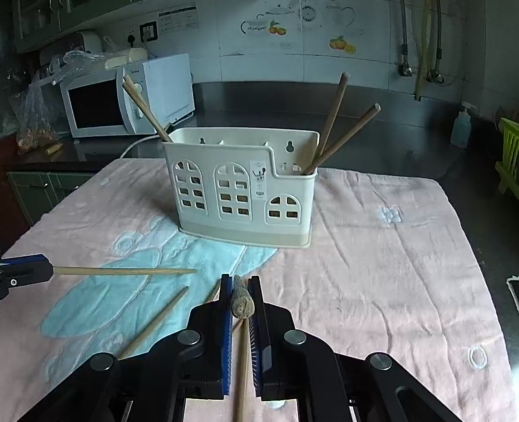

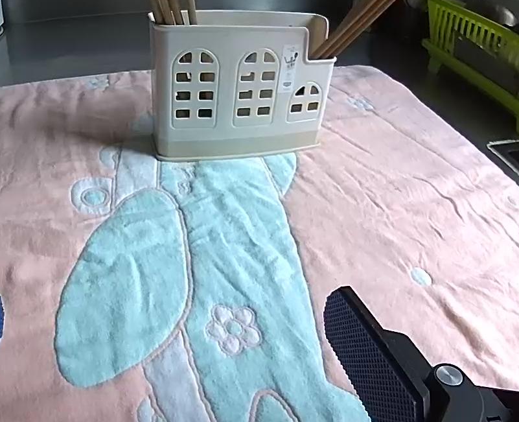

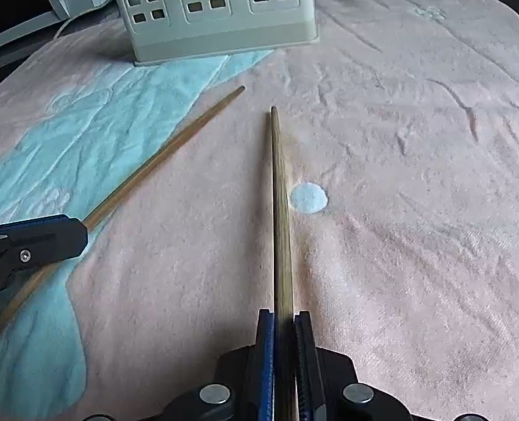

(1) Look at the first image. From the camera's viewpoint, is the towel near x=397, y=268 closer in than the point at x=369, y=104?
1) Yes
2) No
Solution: 1
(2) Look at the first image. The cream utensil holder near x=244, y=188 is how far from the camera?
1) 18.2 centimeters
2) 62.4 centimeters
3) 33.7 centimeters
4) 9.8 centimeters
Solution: 3
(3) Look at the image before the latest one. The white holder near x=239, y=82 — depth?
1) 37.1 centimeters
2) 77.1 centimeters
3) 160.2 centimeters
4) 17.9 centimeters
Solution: 1
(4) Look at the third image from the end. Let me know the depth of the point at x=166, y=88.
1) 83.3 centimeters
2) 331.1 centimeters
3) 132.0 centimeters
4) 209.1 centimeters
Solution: 1
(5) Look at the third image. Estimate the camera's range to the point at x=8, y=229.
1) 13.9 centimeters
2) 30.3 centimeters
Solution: 1
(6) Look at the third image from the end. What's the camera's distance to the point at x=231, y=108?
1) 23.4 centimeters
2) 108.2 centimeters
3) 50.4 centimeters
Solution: 2
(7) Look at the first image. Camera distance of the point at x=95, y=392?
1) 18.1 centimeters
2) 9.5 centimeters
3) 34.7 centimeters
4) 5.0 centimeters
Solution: 4
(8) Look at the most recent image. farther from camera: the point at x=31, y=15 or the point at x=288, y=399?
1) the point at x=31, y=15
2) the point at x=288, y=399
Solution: 1
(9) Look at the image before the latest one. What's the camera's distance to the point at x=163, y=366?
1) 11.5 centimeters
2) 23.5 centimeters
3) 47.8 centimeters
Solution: 2
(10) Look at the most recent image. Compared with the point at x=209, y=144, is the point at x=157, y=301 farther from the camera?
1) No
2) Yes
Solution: 1
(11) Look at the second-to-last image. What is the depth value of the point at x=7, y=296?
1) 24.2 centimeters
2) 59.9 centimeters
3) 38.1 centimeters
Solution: 1
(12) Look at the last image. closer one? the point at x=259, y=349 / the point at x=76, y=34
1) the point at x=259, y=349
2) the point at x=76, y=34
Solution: 1
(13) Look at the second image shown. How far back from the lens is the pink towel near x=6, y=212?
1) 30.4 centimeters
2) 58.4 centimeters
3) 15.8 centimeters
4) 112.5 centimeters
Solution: 1
